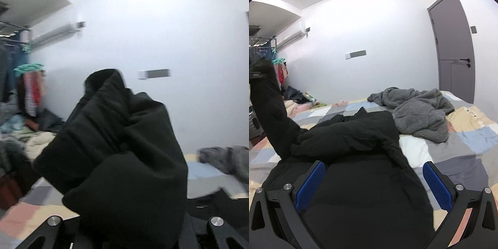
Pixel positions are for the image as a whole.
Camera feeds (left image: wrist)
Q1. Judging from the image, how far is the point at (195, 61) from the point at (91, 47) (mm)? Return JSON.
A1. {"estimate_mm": 1203}

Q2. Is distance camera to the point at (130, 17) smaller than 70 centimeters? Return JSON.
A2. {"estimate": false}

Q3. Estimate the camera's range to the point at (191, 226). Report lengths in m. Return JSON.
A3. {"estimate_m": 0.063}

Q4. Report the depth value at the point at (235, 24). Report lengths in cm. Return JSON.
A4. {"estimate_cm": 135.0}

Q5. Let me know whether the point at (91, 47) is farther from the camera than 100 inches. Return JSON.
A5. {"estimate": false}

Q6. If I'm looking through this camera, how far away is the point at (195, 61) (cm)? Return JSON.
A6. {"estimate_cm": 157.7}

